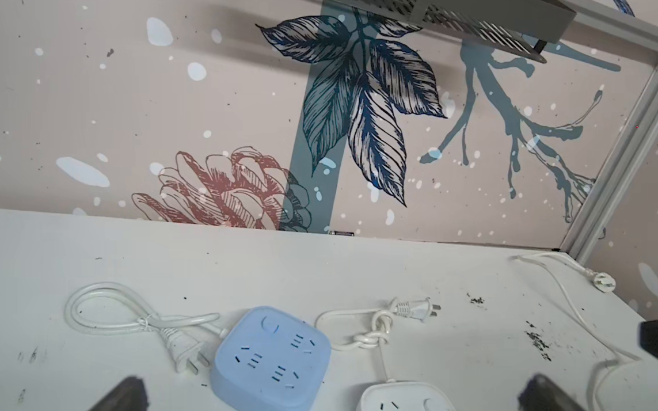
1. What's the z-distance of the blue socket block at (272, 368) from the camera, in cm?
37.0 cm
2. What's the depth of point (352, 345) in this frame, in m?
0.453 m
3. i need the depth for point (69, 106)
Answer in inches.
19.0 in
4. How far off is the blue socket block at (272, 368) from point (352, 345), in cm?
11.4 cm
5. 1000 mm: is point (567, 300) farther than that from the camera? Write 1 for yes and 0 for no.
0
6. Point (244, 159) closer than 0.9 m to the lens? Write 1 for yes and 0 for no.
1
